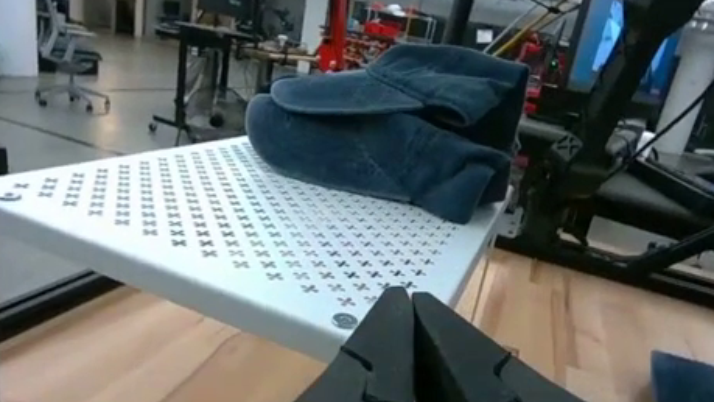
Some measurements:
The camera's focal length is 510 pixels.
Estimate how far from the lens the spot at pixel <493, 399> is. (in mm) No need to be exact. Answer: roughly 61 millimeters
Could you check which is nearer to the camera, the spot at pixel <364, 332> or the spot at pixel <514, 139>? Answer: the spot at pixel <364, 332>
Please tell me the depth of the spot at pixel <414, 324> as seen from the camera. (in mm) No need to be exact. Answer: roughly 87 millimeters
